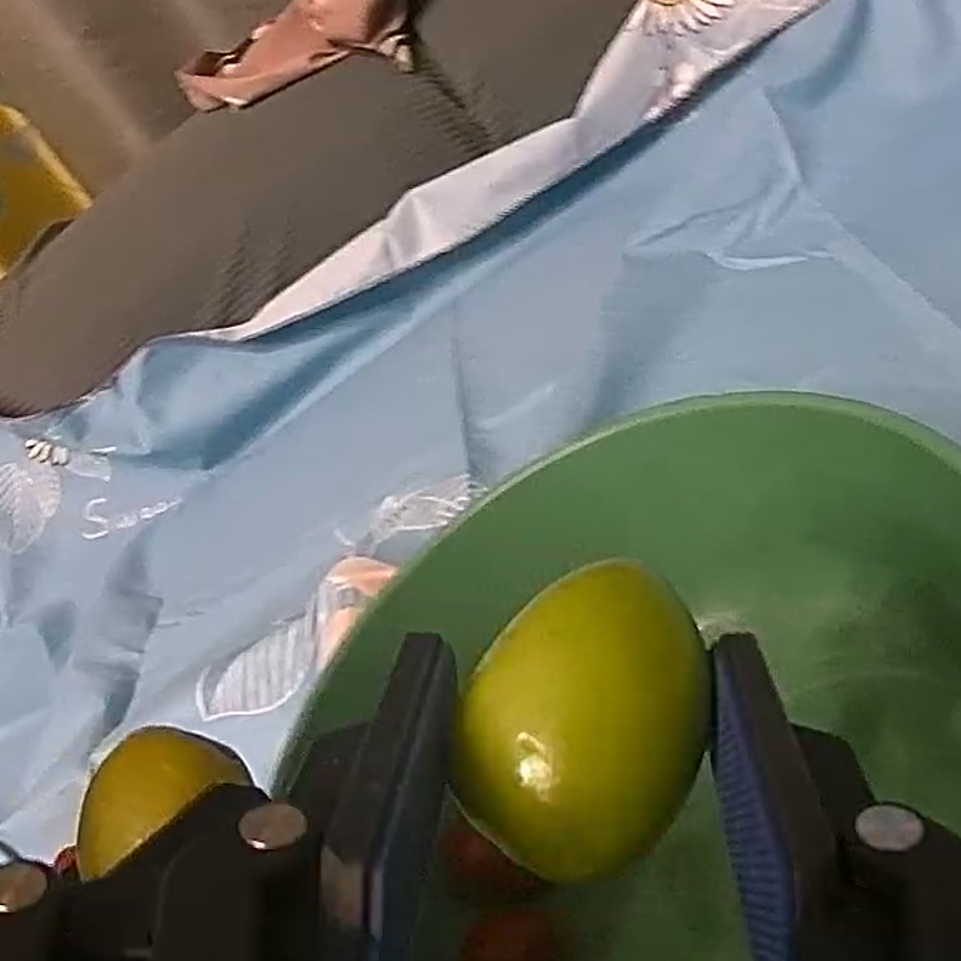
Q: For a robot that picked up the green fruit seen at x=587, y=708, which way would it carry it to reach the green bowl seen at x=898, y=592, left or right in the frame?
A: right
Q: Which is true of the green fruit seen at x=587, y=708 compared with the green bowl seen at x=898, y=592: it is farther from the camera, or it is closer to the camera?
A: closer
Q: Suppose the fingers open to 53 mm. Is the green fruit seen at x=587, y=708 narrow enough to slip between them?
A: yes
